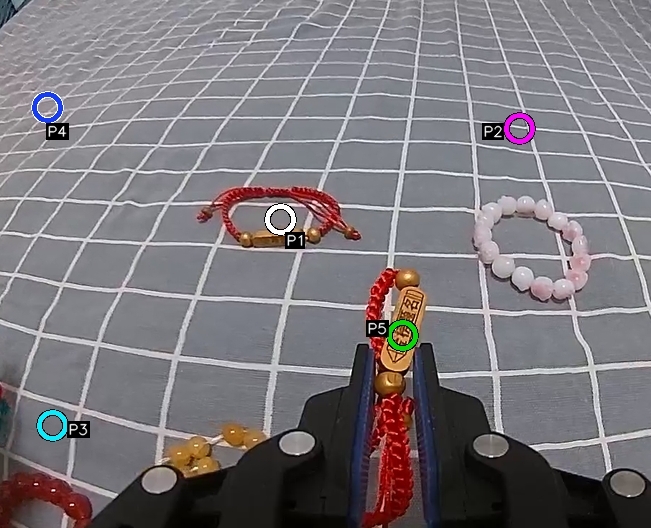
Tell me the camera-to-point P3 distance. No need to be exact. Around 188 mm
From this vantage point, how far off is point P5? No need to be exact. Around 124 mm
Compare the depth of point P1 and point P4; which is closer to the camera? Point P1
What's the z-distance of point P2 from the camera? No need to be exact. Around 324 mm
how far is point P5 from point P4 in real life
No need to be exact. Around 514 mm
